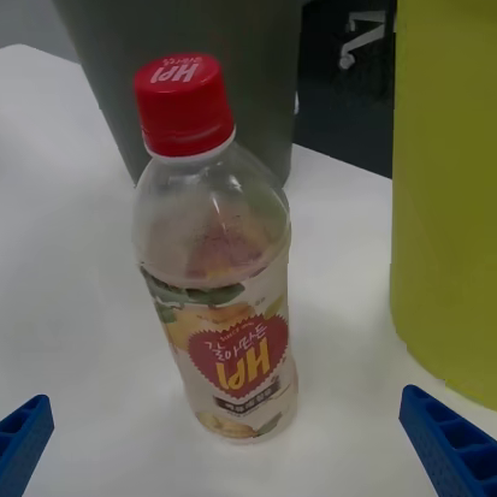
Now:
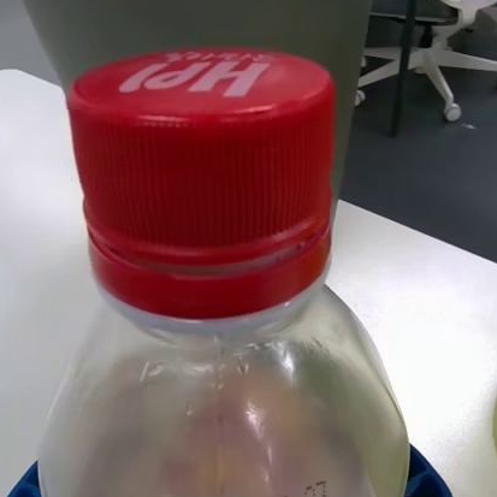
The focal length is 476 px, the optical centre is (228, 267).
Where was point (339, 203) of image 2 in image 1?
[294, 146]
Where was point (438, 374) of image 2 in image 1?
[356, 259]
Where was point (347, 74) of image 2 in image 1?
[281, 43]
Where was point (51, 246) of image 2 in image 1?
[70, 187]
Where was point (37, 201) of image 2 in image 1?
[56, 155]
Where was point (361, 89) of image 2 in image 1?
[351, 53]
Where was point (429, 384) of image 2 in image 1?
[348, 265]
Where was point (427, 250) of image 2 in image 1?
[360, 178]
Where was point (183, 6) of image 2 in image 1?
[162, 3]
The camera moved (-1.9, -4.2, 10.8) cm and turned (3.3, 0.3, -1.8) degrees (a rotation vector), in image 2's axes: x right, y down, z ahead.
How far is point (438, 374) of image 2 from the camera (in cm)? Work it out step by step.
Same point in image 1: (356, 259)
Lens distortion: small
With the camera's turn undone = (356, 259) rotated by (-3.3, -0.3, 1.8) degrees = (353, 290)
Shift in x = 353 - 438 = -85 px
Pixels from centre = 353 - 228 = 125 px
Depth = (focal length * move right - pixels from centre * move ahead) / shift = (476 * (-1.9) - 125 * 10.8) / (-85) = (-904.4 - 1350) / (-85) = -2254.4 / (-85) = 26.5 cm
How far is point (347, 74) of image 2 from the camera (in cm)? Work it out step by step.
Same point in image 1: (281, 43)
Lens distortion: small
With the camera's turn undone = (281, 43) rotated by (-3.3, -0.3, 1.8) degrees = (284, 77)
Shift in x = 284 - 347 = -63 px
Pixels from centre = 284 - 228 = 56 px
Depth = (focal length * move right - pixels from centre * move ahead) / shift = (476 * (-1.9) - 56 * 10.8) / (-63) = (-904.4 - 604.8) / (-63) = -1509.2 / (-63) = 24.0 cm
